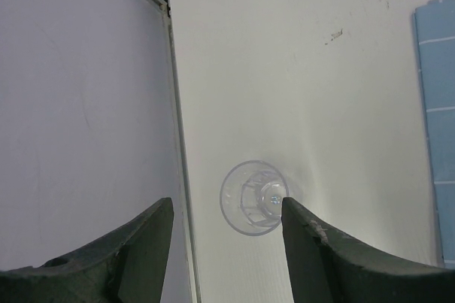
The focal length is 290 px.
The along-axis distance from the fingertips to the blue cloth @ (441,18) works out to 26.6 cm.
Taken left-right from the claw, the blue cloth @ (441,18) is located 25.2 cm right.
